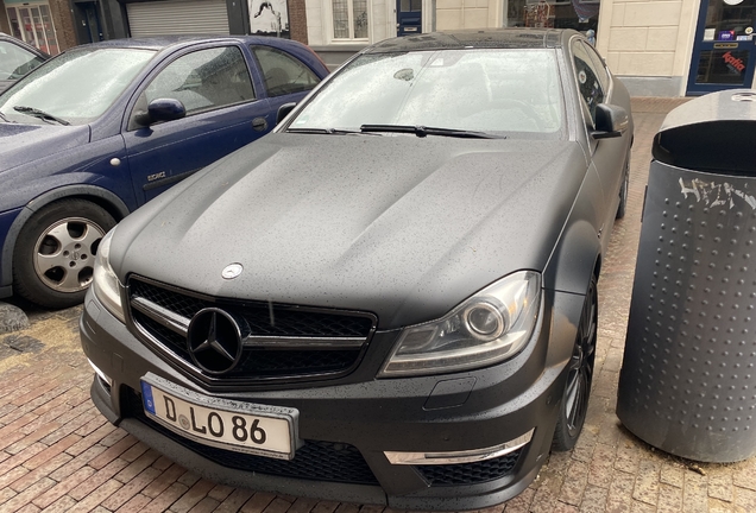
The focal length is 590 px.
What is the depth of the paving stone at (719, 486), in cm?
223.2
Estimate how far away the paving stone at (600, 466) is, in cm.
235.4
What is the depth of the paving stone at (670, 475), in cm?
229.9
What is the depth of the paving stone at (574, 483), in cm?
225.2
